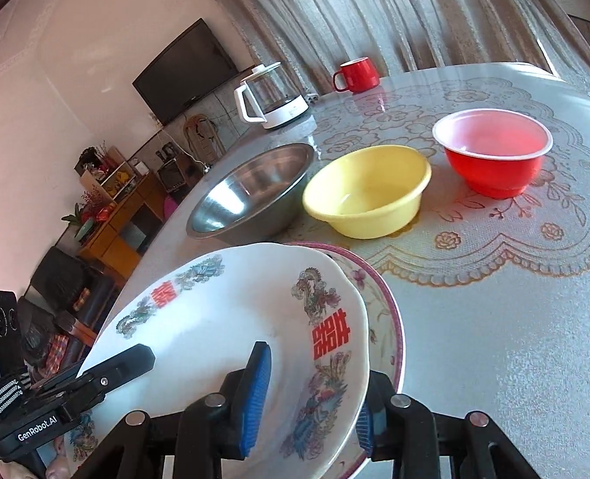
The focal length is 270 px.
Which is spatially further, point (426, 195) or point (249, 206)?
point (249, 206)

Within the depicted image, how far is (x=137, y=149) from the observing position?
2.543m

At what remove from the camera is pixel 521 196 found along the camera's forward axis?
0.567 feet

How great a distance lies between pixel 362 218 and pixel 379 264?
0.140ft

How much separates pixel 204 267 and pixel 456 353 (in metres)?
0.177

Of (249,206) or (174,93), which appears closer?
(249,206)

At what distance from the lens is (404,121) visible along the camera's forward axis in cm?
37.5

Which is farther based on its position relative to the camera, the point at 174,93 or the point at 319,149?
the point at 174,93

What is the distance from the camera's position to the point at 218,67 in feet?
5.769

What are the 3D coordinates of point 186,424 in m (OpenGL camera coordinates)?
(-0.033, -0.052, -0.060)

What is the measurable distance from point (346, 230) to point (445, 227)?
0.268 feet

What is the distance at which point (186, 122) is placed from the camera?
7.115 ft

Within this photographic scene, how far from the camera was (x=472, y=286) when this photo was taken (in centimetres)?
14.7

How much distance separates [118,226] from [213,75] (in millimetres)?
1721

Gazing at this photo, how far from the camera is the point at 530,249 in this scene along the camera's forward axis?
0.454 feet

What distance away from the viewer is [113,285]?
7.190 ft

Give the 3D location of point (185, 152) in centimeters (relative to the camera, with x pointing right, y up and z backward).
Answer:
(-106.4, 88.3, -240.0)

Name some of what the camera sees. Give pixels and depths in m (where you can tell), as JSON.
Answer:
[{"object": "white plate", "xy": [224, 335], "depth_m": 0.161}, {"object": "purple-rimmed plate", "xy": [383, 318]}]
